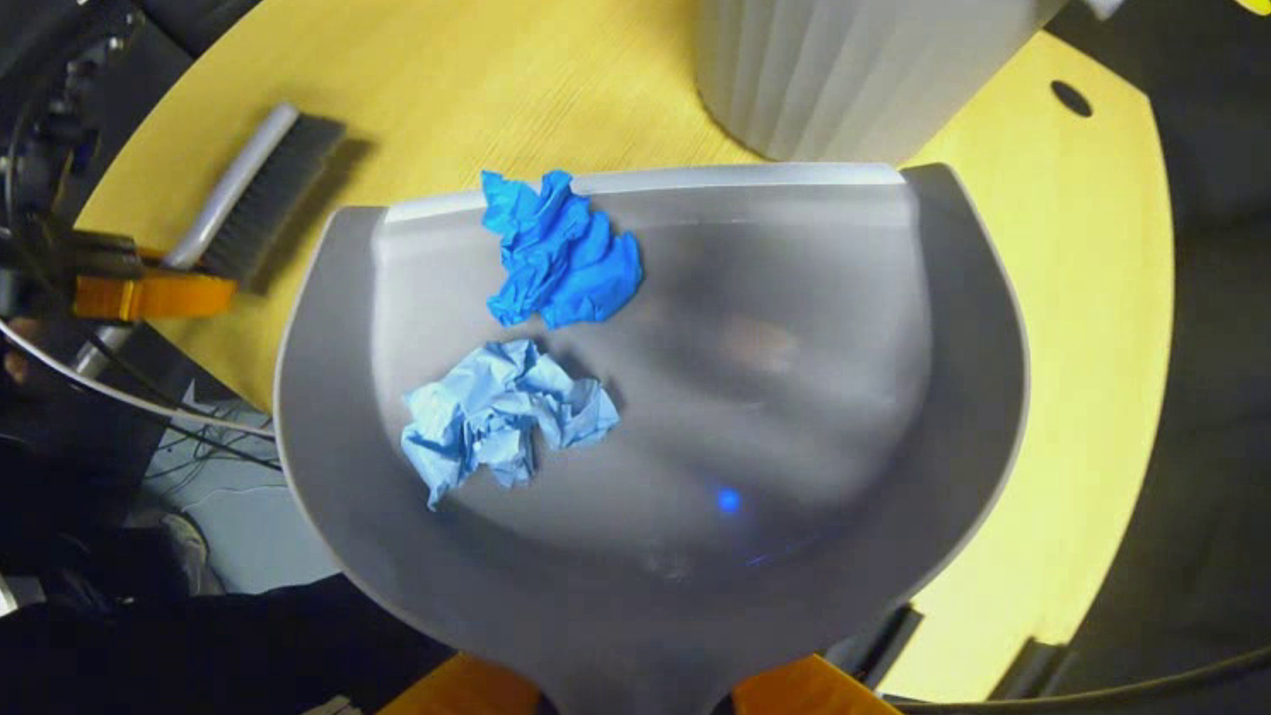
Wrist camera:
Question: If sunlight bounced off a mirror at the dark blue paper wad at column 562, row 251 and landed on the grey dustpan, which way in the frame would the reflected light travel, right or left?
Answer: right

Question: Printed on a clear overhead transparency and flipped over, which side of the dark blue paper wad at column 562, row 251 would the grey dustpan show up on, left or right?
Answer: left

